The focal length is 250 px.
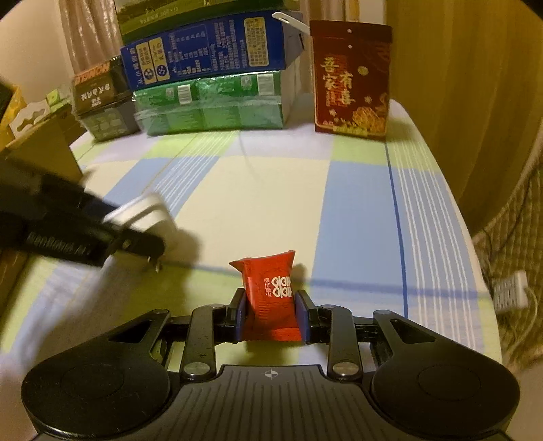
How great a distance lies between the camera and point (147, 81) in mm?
339

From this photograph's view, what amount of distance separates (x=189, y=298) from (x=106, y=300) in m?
0.088

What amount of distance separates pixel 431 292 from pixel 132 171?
40.7 cm

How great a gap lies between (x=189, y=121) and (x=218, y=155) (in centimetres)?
11.4

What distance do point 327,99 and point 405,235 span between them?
21.0 cm

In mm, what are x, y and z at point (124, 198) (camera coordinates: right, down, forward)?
(-195, -48, 295)

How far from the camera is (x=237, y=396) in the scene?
48mm

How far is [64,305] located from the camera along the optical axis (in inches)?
7.47

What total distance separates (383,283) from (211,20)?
0.380 meters

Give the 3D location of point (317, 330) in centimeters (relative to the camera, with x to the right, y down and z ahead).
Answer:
(1.9, 3.8, 9.6)

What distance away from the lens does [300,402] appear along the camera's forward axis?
0.153 ft

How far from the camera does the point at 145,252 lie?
17.1 centimetres

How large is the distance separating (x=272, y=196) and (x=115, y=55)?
1.655 metres

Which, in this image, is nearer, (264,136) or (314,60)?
(314,60)

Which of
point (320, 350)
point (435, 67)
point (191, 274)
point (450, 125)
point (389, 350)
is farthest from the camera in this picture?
point (450, 125)

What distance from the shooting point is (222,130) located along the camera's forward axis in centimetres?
38.9

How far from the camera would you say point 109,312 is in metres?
0.185

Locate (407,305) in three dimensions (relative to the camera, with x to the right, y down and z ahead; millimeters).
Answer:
(104, 54, 168)

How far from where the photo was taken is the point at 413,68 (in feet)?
1.272

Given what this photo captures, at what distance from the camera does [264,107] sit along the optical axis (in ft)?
1.114

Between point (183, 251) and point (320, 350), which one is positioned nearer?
point (320, 350)

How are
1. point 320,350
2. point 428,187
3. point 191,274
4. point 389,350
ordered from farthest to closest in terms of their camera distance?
point 428,187, point 191,274, point 320,350, point 389,350

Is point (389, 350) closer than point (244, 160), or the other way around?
point (389, 350)
